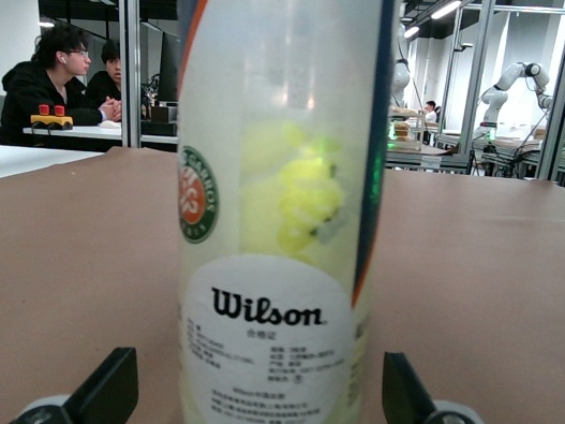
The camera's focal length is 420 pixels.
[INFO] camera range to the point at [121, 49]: 109 cm
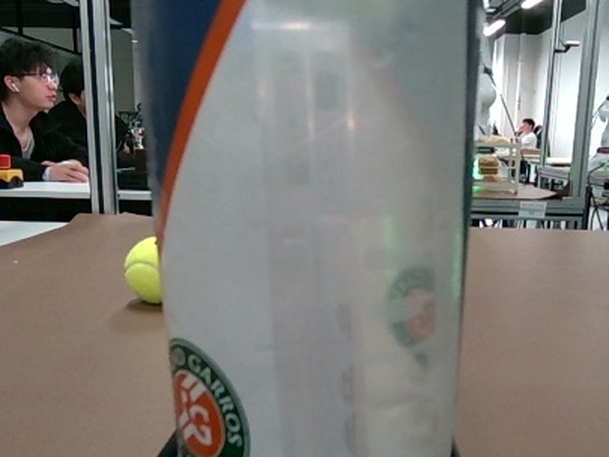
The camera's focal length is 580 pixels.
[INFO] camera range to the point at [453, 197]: 10 cm
